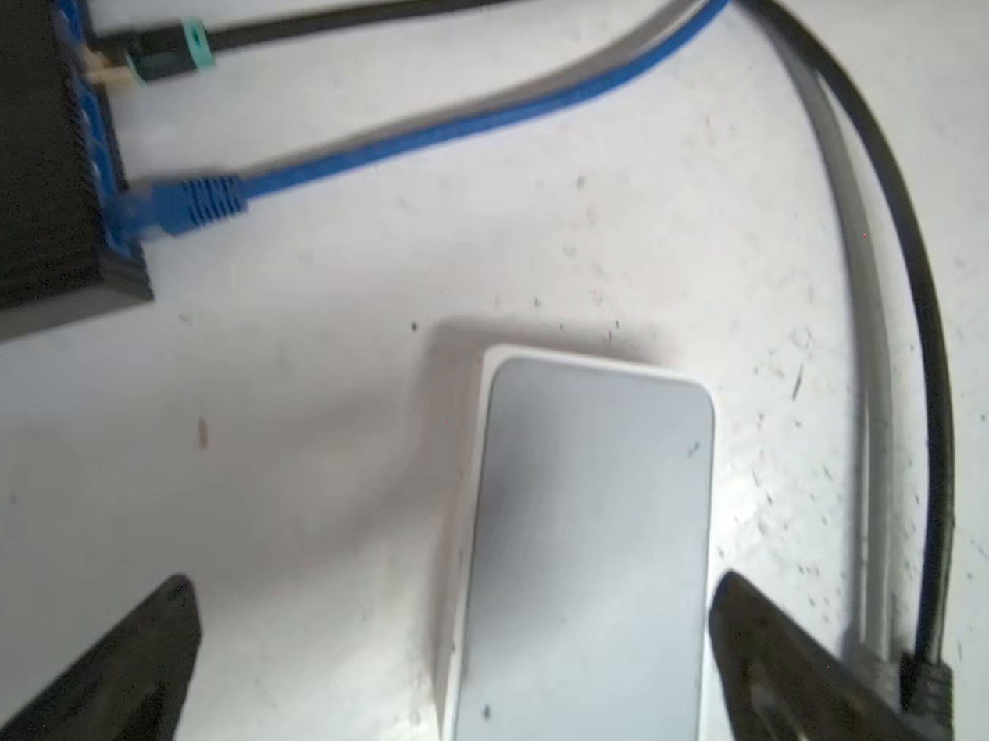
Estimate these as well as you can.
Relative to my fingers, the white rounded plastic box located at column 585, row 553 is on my right.
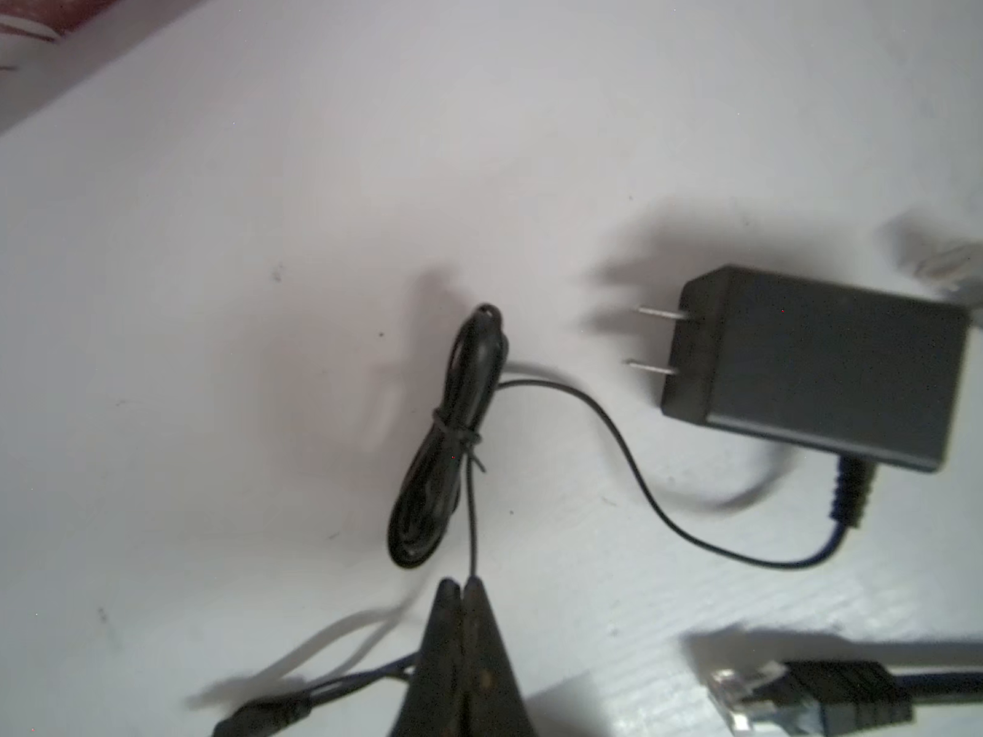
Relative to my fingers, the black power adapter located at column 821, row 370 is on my right.
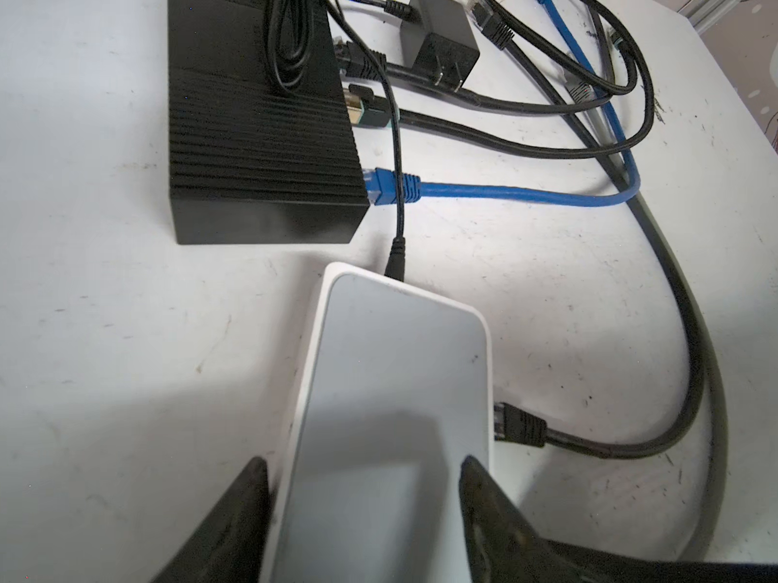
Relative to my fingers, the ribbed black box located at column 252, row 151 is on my left.
